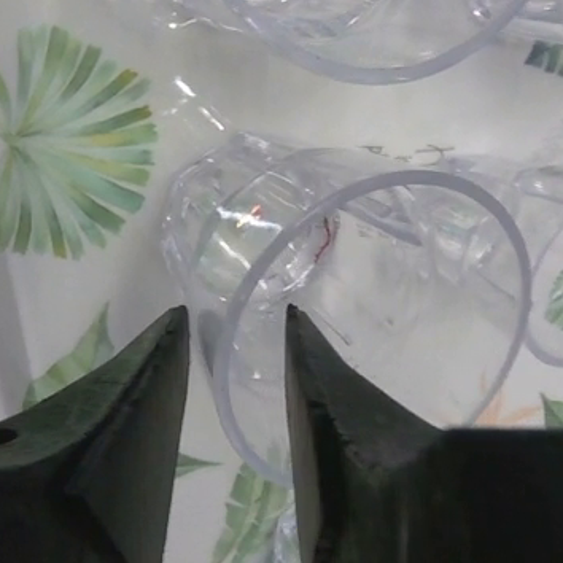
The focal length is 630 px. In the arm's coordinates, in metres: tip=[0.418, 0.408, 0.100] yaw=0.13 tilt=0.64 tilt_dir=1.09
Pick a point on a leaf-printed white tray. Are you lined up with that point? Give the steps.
Leaf-printed white tray: pixel (66, 112)
Going straight down, the gripper lands at: (159, 227)
Error right in the image ≈ -0.027 m
Error up in the image ≈ 0.041 m
Image right, in the arm's axes = (cos(yaw), sin(yaw)) = (cos(0.13), sin(0.13)) = (0.992, 0.130)
Image up, in the arm's axes = (-sin(yaw), cos(yaw)) = (-0.130, 0.992)
Move = error right * image right + error up * image up = -0.027 * (0.992, 0.130) + 0.041 * (-0.130, 0.992) = (-0.032, 0.037) m
New position = tip + move = (0.418, 0.408) + (-0.032, 0.037) = (0.386, 0.445) m
Length of the move = sqrt((-0.032)^2 + 0.037^2) = 0.049 m
Lined up (within 0.02 m)? 0.049 >= 0.02, so no
